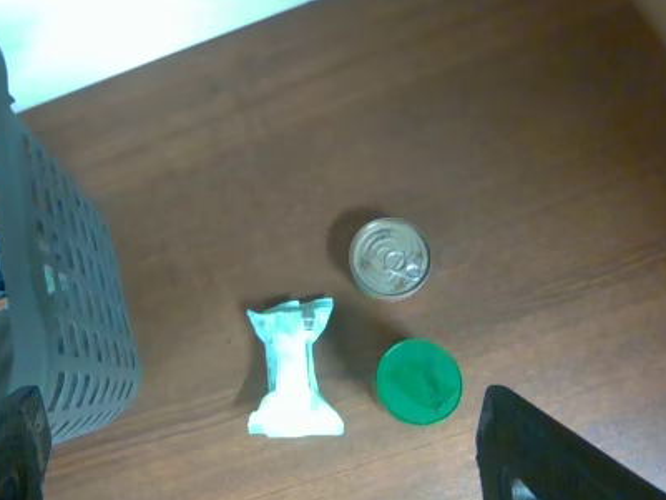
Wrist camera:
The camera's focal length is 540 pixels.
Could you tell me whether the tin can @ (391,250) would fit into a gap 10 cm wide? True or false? true
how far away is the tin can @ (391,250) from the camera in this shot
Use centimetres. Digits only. 50.4
